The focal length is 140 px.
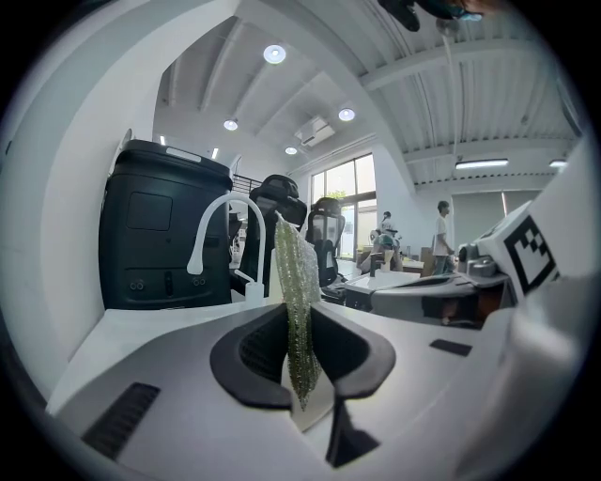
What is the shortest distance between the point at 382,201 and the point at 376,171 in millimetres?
1163

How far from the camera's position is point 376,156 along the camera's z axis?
4.468 meters

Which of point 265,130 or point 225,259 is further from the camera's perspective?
point 265,130

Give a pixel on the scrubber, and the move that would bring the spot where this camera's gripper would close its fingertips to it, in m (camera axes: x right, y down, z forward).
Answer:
(295, 309), offset (-0.010, -0.003, -0.019)

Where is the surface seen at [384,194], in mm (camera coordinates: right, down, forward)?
(2984, -1450, 4389)

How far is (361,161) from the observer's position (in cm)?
505.6

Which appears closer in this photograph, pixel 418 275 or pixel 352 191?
pixel 418 275

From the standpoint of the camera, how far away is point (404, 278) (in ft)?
2.938

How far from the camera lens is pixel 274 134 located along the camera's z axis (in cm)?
524.7

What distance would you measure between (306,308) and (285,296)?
1.7 cm

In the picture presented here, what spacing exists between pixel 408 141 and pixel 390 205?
8.406 feet

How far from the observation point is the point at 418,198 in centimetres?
362.3

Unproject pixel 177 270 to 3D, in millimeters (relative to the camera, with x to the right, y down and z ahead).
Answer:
(-436, 121, 408)

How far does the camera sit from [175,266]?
404 mm

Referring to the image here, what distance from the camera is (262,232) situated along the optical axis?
40.9cm

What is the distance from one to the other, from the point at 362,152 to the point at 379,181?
4.490 ft

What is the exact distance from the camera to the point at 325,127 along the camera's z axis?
14.548 ft
